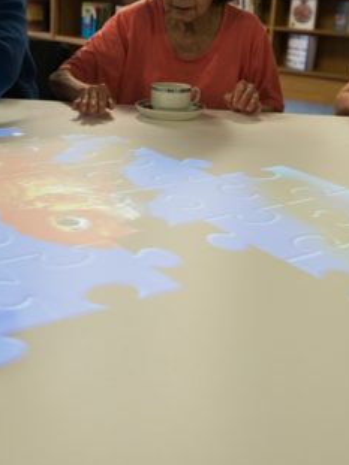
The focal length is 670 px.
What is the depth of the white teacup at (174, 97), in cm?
172.1
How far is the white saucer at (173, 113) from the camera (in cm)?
171.0
